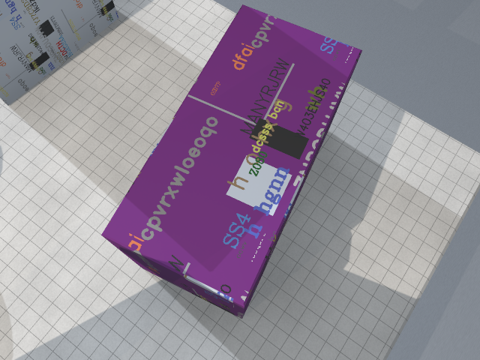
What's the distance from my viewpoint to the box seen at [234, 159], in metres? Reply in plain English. About 0.170 meters from the camera.
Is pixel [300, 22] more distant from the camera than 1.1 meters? Yes.
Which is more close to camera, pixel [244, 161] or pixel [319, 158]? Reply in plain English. That would be pixel [244, 161].
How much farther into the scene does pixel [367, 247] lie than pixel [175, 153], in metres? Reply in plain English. Just about 0.065 meters.
